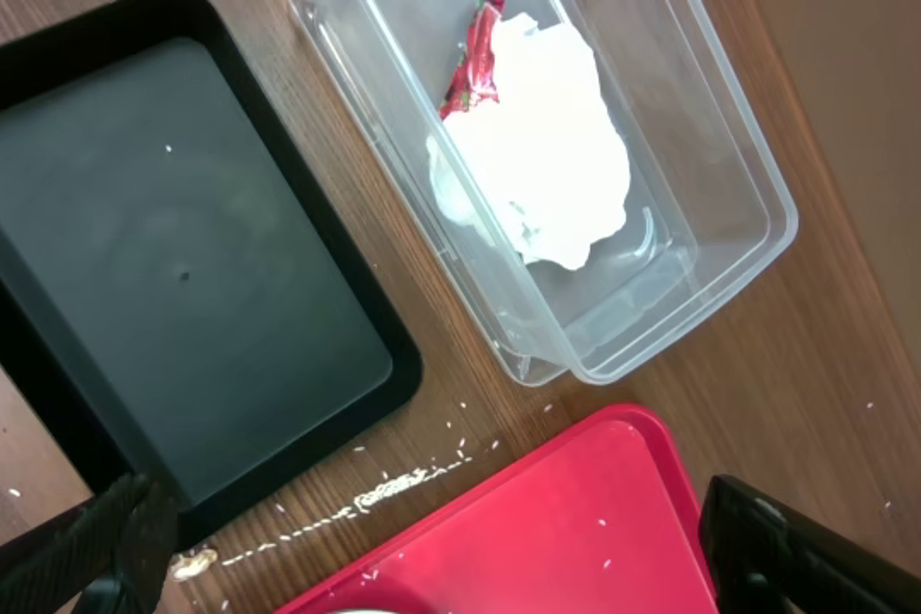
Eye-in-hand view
Shift the hand to face the red tray seen at column 567, row 538: how much over and up or down? Use cm. Roughly is fine.
=> right 10 centimetres, down 26 centimetres
How far is the black tray seen at column 113, row 212 laterally from where the fingertips are? Use cm. Roughly is fine.
=> left 19 centimetres
Would the red tray seen at column 567, row 538 remain out ahead of the end effector after it moves 13 centimetres forward?
=> yes
To get the tool pointing straight at the red wrapper seen at column 473, row 87, which way do I go and by how much? Use cm. Roughly is fine.
=> right 2 centimetres, up 4 centimetres
how far do I still have to push forward to be even with the red wrapper seen at column 473, row 87
Use cm. Roughly is fine.
=> 32 centimetres
how far ahead along the gripper direction is the black tray seen at column 113, row 212
Use cm. Roughly is fine.
=> 24 centimetres
